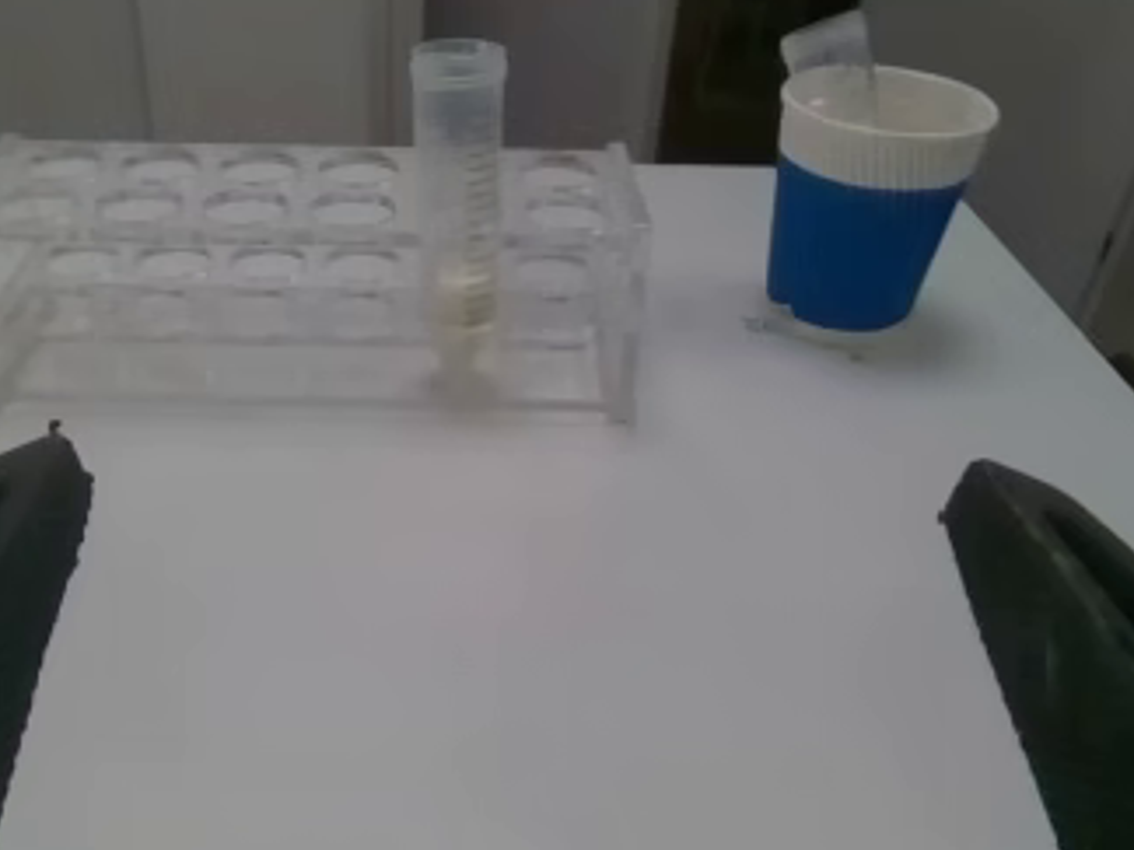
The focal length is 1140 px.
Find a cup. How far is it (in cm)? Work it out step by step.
Pixel: (887, 127)
Edges: (869, 335), (894, 67)
Size in pixels = sqrt((894 - 869)^2 + (335 - 67)^2) = 269 px
Real size ≈ 10.3 cm
Depth = focal length * real size / size in pixels = 1140 * 10.3 / 269 = 43.7 cm
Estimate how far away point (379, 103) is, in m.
1.087
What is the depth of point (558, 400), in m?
0.422
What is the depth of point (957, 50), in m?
1.441
